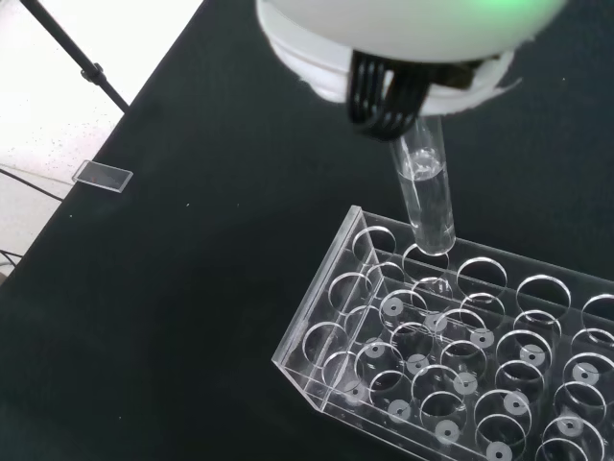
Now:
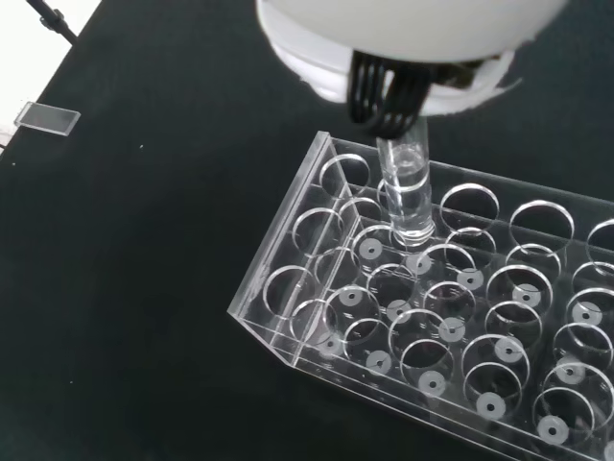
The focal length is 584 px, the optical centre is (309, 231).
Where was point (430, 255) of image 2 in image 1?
[446, 316]
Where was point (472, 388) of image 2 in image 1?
[483, 436]
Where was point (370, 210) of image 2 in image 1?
[394, 273]
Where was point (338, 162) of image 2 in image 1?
[367, 233]
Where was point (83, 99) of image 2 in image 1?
[137, 160]
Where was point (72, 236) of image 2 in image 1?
[123, 284]
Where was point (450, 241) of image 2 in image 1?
[464, 305]
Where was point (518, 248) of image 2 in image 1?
[523, 314]
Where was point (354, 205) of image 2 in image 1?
[379, 267]
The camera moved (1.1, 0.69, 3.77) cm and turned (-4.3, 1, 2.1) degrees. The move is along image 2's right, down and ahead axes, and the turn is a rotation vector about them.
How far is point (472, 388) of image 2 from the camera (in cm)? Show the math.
Same point in image 1: (483, 436)
Lens distortion: small
With the camera's turn undone = (483, 436) rotated by (4.3, -1, -2.1) degrees = (475, 381)
Parallax in y = 381 − 388 = -7 px, too small to triangulate
Estimated depth ≈ 23.9 cm
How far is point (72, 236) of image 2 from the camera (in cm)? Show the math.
Same point in image 1: (123, 284)
Lens distortion: small
With the camera's turn undone = (123, 284) rotated by (4.3, -1, -2.1) degrees = (114, 247)
Parallax in x = 114 − 72 = 42 px
Pixels from centre = 114 − 309 = -195 px
Depth = (focal length × move right − pixels from centre × move ahead) / parallax = (584 × 1.1 − (-195) × 3.77) / 42 = (642.4 − (-735.15)) / 42 = 1377.55 / 42 = 32.8 cm
